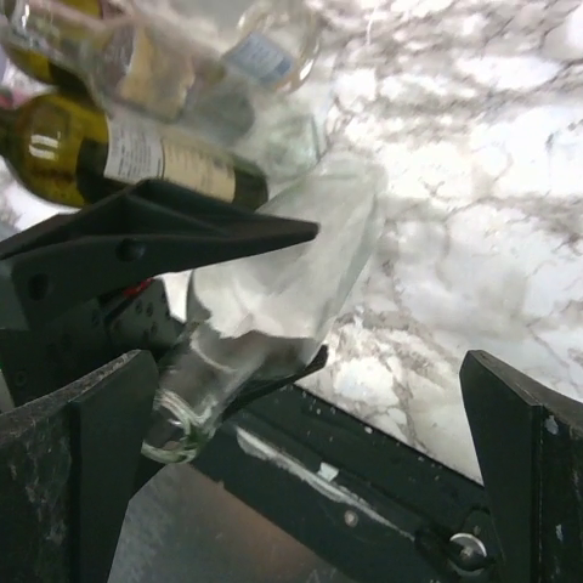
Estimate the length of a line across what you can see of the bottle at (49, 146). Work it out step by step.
True size ~ 6.3 cm
Edge pixels: (35, 193), (66, 96)
Size in pixels = sqrt((66 - 35)**2 + (193 - 96)**2) = 102 px
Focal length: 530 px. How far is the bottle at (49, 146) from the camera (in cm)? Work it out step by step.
Distance from the camera = focal length * true size / size in pixels = 530 * 6.3 / 102 = 32.7 cm
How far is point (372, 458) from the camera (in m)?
0.43
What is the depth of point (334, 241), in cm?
23.4
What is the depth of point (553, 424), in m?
0.09
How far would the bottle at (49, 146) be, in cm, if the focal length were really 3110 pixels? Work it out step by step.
Distance from the camera = focal length * true size / size in pixels = 3110 * 6.3 / 102 = 192.1 cm
